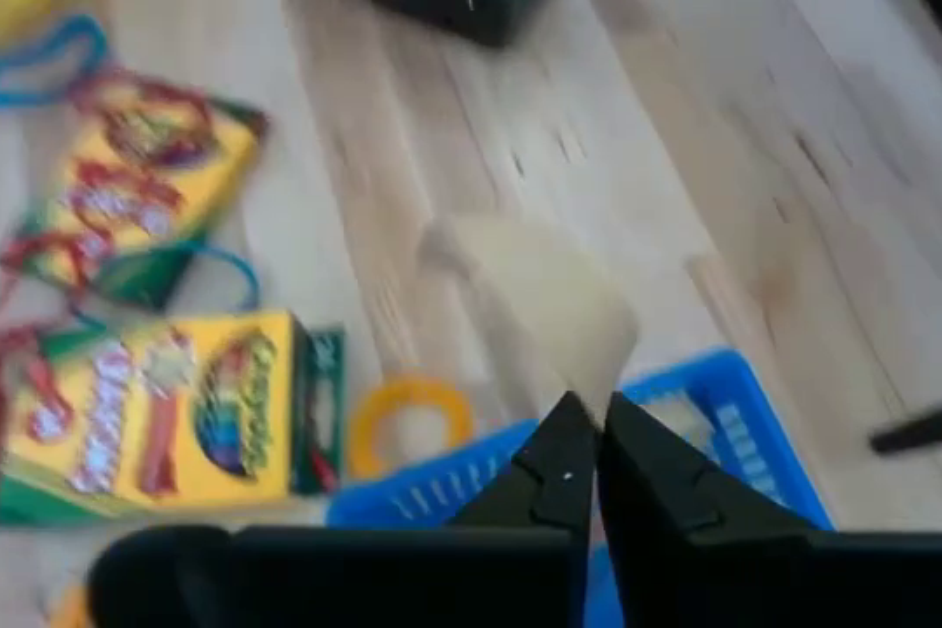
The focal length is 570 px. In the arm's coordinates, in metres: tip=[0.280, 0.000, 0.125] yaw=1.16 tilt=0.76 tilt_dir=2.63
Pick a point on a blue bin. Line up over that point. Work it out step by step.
Blue bin: pixel (721, 436)
Spot straight below the gripper: (531, 492)
Error right in the image ≈ 0.074 m
Error up in the image ≈ 0.019 m
Image right, in the arm's axes = (cos(yaw), sin(yaw)) = (cos(1.16), sin(1.16)) = (0.399, 0.917)
Image up, in the arm's axes = (-sin(yaw), cos(yaw)) = (-0.917, 0.399)
Move = error right * image right + error up * image up = 0.074 * (0.399, 0.917) + 0.019 * (-0.917, 0.399) = (0.012, 0.075) m
Goal = tip + move = (0.280, 0.000) + (0.012, 0.075) = (0.292, 0.075) m
Length of the move = sqrt(0.012^2 + 0.075^2) = 0.076 m
Lined up before the move (within 0.02 m)? 0.076 >= 0.02, so no
